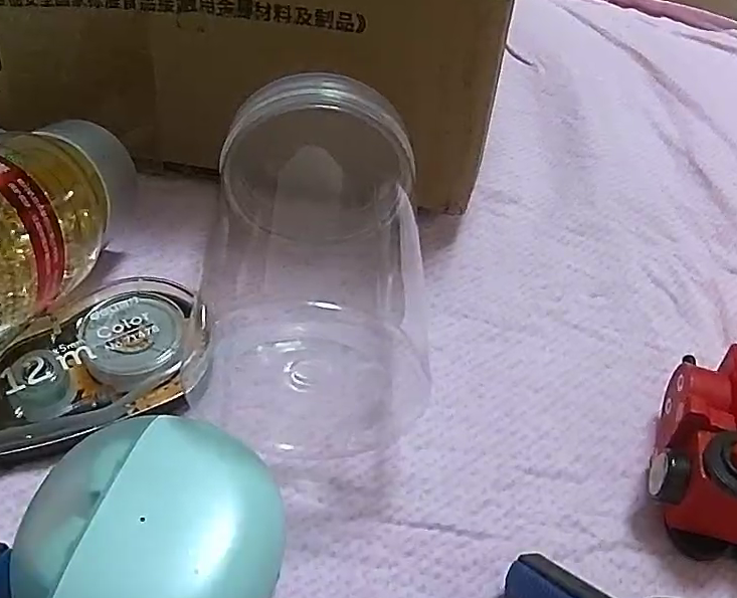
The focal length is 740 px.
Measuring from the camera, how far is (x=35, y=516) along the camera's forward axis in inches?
4.65

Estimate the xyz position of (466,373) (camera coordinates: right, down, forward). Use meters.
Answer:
(0.025, 0.019, 0.193)

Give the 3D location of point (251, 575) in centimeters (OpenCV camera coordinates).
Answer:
(-1.9, 4.6, 11.8)

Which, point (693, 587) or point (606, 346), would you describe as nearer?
point (693, 587)

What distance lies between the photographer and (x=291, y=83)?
19.3 centimetres

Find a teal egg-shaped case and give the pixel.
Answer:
[150, 550]

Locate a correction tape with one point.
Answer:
(68, 388)

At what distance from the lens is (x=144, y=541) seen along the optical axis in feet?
0.374

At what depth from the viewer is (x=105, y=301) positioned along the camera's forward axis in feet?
0.581

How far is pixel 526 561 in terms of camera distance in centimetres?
13.4

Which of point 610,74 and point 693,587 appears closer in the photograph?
point 693,587

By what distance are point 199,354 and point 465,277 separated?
0.278 ft

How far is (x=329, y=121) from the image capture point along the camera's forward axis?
7.40 inches

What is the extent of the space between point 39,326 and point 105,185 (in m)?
0.041

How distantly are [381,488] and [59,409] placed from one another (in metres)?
0.075

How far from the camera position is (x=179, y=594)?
0.111 meters

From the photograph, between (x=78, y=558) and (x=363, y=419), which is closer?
(x=78, y=558)

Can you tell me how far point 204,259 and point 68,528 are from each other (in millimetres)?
105

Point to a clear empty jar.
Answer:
(320, 297)

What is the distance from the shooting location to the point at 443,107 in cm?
20.3
